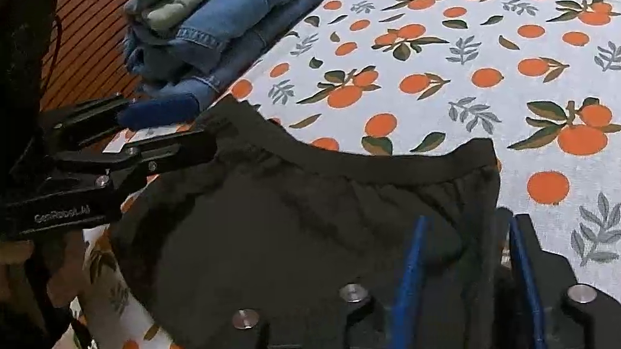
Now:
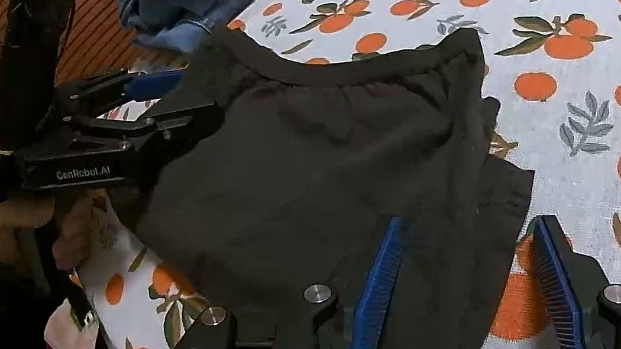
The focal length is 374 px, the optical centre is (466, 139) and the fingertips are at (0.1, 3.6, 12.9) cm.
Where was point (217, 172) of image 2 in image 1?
[225, 262]
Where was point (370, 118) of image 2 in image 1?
[382, 229]
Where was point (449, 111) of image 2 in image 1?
[463, 230]
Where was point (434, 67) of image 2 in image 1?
[449, 179]
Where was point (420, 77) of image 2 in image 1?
[434, 188]
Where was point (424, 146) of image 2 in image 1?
[438, 263]
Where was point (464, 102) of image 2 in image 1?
[480, 226]
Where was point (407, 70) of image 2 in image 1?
[421, 179]
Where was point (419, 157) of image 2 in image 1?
[429, 270]
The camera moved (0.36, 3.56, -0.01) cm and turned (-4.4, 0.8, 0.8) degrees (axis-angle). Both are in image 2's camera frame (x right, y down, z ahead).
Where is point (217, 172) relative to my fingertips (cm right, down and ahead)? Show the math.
In image 1: (225, 262)
Lens distortion: too large to triangulate
Estimated depth ≈ 15.4 cm
Right of the camera ≈ -12.2 cm
Down from the camera ≈ 1.6 cm
Offset = (right, down, depth) - fingertips = (-12.2, 1.6, 15.4) - (0.1, 3.6, 12.9) = (-12.3, -2.0, 2.5) cm
If I closed now, would that point be between the fingertips? no
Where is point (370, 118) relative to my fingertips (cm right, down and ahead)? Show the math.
In image 1: (382, 229)
Lens distortion: small
Without the rotation = (382, 229) rotated by (4.4, -0.8, -0.8) degrees = (379, 201)
Disparity in y = 201 - 118 = 83 px
Pixels from centre = 201 - 139 = 62 px
Depth = (focal length · move down - pixels from centre · move ahead) / disparity = (374 · 3.56 - 62 · (-0.01)) / 83 = (1331.44 - (-0.62)) / 83 = 1332.06 / 83 = 16.0 cm
Right of the camera = (x - centre x) · depth / focal length = (370 - 466) · 16.0 / 374 = -4.1 cm
Down from the camera = (y - centre y) · depth / focal length = (118 - 139) · 16.0 / 374 = -0.9 cm
Offset = (right, down, depth) - fingertips = (-4.1, -0.9, 16.0) - (0.1, 3.6, 12.9) = (-4.2, -4.5, 3.1) cm
If I closed now, would that point be between the fingertips? no
